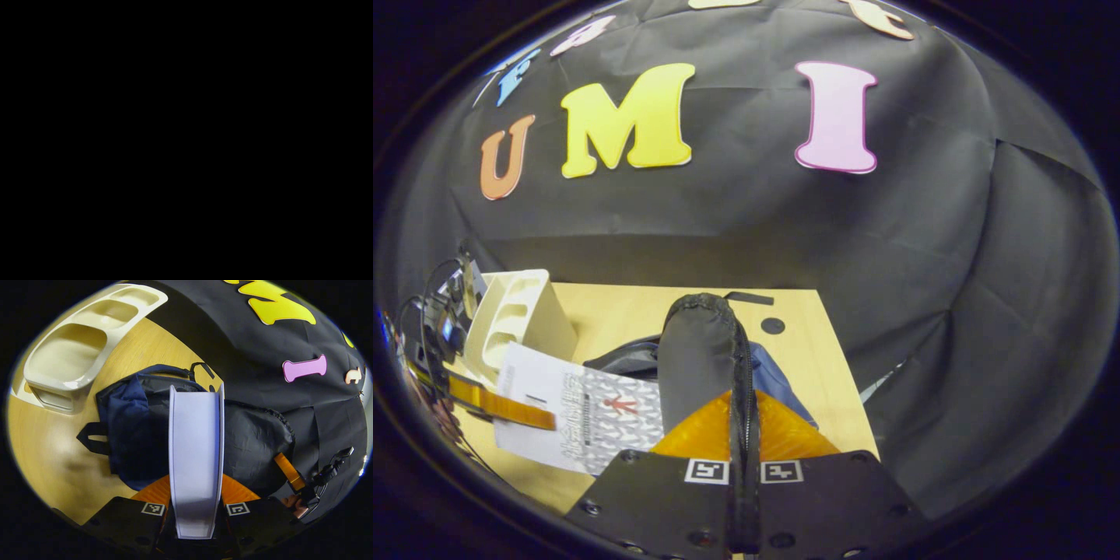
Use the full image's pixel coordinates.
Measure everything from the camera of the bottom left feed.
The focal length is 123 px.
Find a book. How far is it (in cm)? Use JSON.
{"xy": [195, 455], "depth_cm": 9.4}
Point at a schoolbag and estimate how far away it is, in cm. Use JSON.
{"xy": [133, 435], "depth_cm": 20.4}
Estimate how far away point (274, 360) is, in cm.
38.3
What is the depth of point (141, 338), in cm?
24.9
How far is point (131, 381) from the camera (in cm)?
19.5
